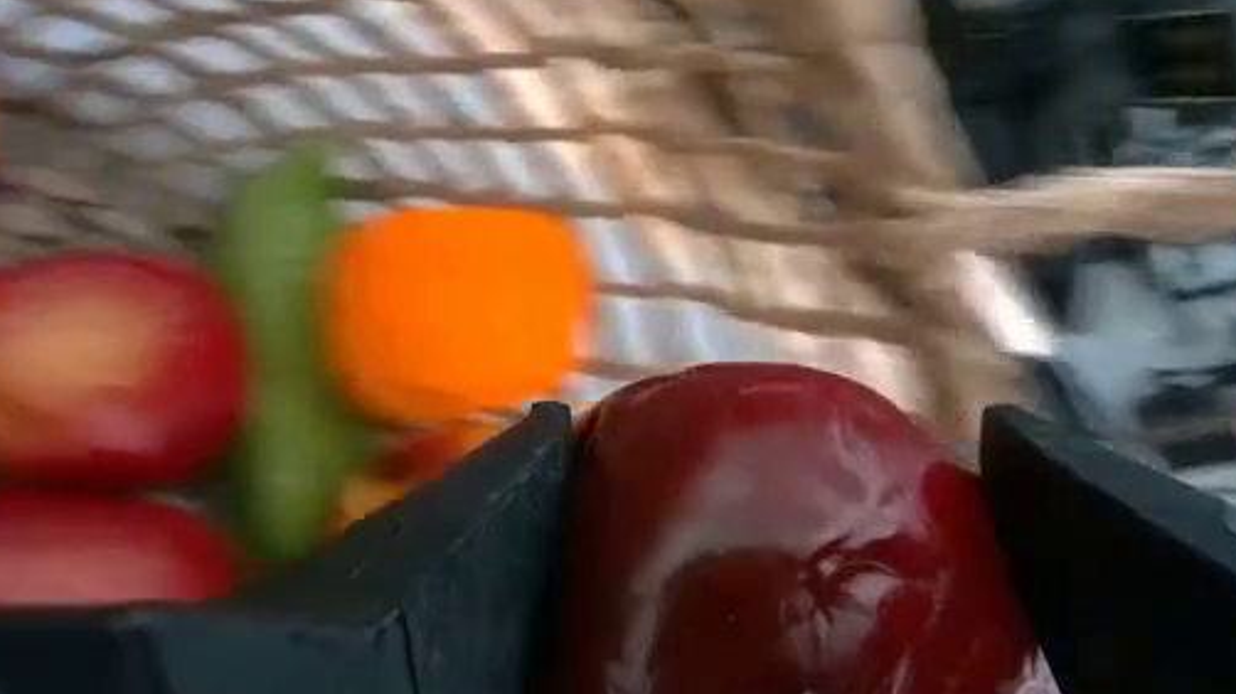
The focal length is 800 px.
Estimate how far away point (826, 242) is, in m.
0.196
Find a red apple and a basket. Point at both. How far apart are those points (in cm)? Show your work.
Red apple: pixel (87, 340), depth ≈ 16.6 cm
Basket: pixel (597, 33), depth ≈ 20.0 cm
Gap across the image ≈ 12.7 cm
Depth gap = 20.0 − 16.6 = 3.4 cm
Distance = √(gap across the image² + depth gap²) = √(12.7² + 3.4²) = 13.1 cm
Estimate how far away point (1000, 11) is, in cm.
26.8
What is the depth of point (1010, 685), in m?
0.085
